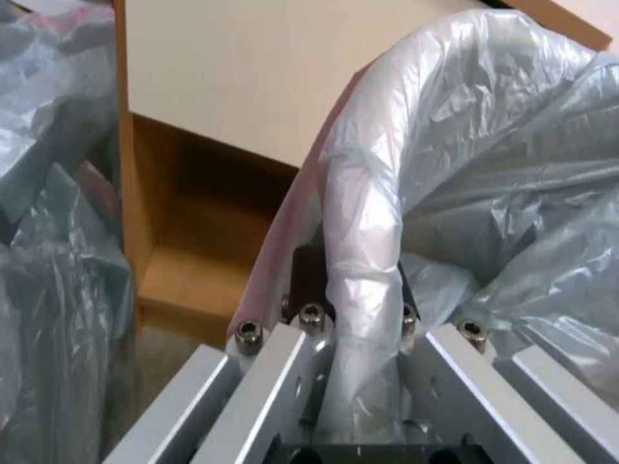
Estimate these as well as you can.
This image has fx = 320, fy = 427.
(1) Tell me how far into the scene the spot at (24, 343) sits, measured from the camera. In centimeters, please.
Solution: Around 25.4 centimeters
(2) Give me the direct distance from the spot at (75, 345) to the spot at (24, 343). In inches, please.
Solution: Around 2.2 inches
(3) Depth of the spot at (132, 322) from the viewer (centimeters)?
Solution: Around 37.5 centimeters
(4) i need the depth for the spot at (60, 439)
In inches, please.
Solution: Around 11.5 inches
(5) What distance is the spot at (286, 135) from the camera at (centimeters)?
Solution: Around 27.9 centimeters
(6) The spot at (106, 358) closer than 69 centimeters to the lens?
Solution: Yes
